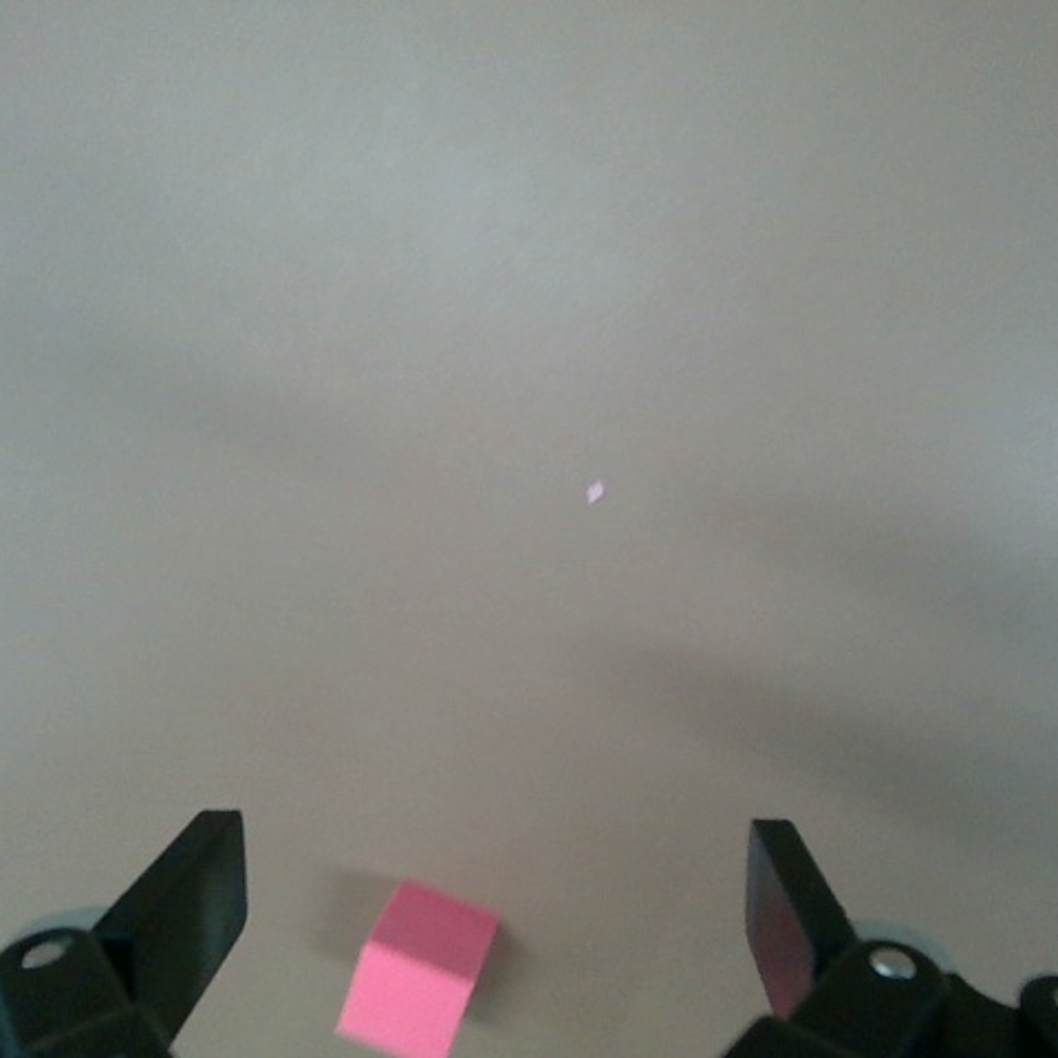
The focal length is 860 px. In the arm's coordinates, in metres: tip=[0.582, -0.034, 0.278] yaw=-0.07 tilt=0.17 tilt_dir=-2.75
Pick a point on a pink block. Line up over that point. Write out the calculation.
Pink block: pixel (428, 942)
Spot straight below the gripper: (616, 569)
Gap right in the picture ≈ -0.098 m
Gap up in the picture ≈ -0.198 m
Picture right, in the arm's axes = (cos(yaw), sin(yaw)) = (cos(-0.07), sin(-0.07)) = (0.998, -0.070)
Picture up, in the arm's axes = (-sin(yaw), cos(yaw)) = (0.070, 0.998)
Move = gap right × picture right + gap up × picture up = -0.098 × (0.998, -0.070) + (-0.198) × (0.070, 0.998) = (-0.112, -0.191) m
Goal = tip + move = (0.582, -0.034) + (-0.112, -0.191) = (0.470, -0.225) m
Length of the move = √((-0.112)² + (-0.191)²) = 0.221 m
Lined up before moving (within 0.02 m)? 0.221 ≥ 0.02, so no
